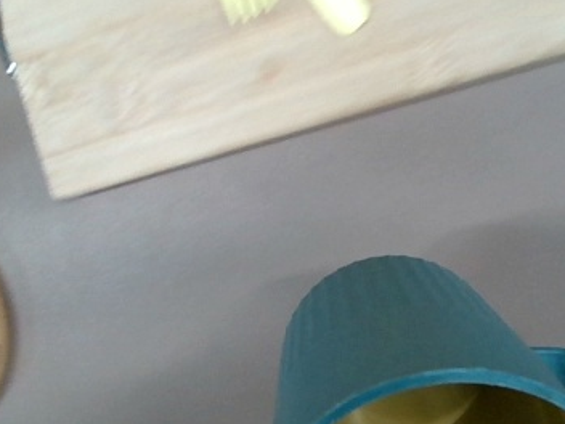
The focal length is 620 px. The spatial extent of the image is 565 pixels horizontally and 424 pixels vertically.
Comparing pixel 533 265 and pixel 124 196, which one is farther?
pixel 124 196

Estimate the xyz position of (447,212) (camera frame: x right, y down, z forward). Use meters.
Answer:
(0.074, 0.001, 0.277)

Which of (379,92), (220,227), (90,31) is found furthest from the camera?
(220,227)

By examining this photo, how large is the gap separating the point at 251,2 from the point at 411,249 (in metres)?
0.13

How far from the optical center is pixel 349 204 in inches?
11.40

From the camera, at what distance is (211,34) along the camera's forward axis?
0.27 meters

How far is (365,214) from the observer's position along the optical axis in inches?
11.34

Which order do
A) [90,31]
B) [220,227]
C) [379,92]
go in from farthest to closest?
1. [220,227]
2. [90,31]
3. [379,92]

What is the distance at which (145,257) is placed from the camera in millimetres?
325

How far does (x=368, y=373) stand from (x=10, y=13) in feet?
0.84

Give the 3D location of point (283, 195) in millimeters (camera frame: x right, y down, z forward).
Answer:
(1, -8, 298)

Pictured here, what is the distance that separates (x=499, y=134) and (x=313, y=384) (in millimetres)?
173

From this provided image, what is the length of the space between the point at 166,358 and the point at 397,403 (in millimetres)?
151

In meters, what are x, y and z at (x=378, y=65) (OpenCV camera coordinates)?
(0.040, -0.060, 0.259)

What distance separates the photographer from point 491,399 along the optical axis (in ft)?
0.68

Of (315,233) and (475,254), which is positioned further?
(315,233)

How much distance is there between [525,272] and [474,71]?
9.1cm

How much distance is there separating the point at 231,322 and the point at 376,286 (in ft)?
0.53

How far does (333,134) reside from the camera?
0.28m

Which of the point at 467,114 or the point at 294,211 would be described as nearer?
the point at 467,114

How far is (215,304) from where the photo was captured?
0.32m

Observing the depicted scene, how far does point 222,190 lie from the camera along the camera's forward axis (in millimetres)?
305

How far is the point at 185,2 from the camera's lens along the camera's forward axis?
272 mm
